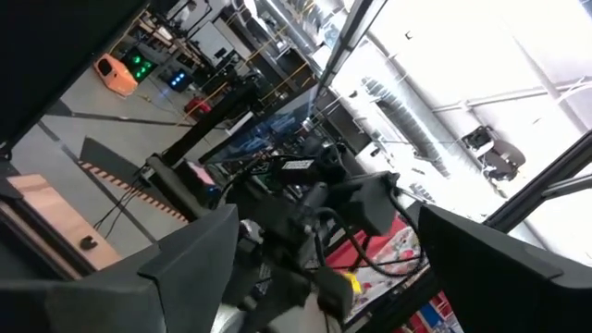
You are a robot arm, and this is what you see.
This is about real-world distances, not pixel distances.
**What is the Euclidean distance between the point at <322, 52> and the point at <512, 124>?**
8.8 feet

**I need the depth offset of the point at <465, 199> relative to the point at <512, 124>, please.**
3.4 feet

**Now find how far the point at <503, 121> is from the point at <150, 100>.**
15.4 feet

